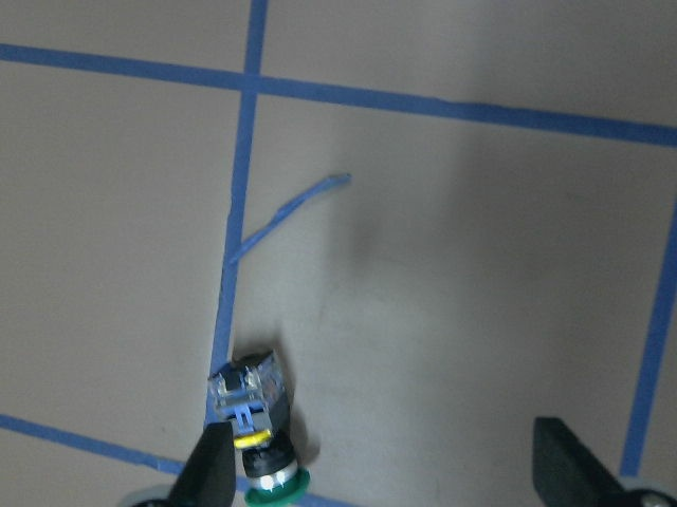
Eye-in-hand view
The green button seen at (277, 491) appears at a camera distance of 0.268 meters.
Along the camera's viewing axis, the point at (126, 385) is 0.312 meters out.
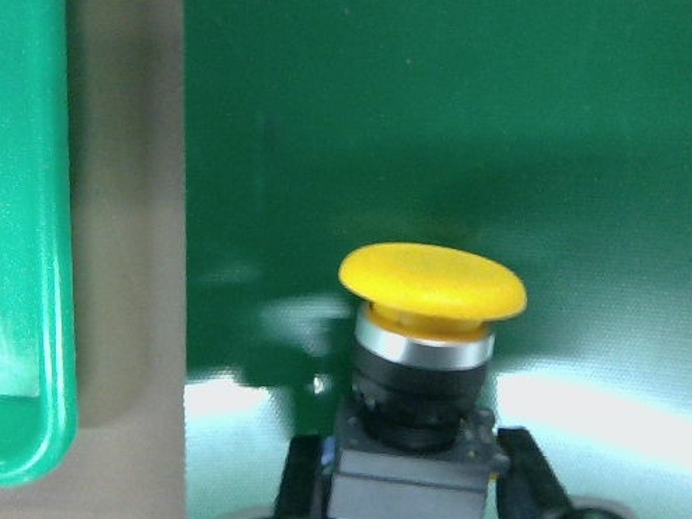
The point at (83, 434) appears at a camera distance of 0.250 meters.
Along the camera's viewing axis, the yellow button seen at (431, 283) is 0.134 meters out.
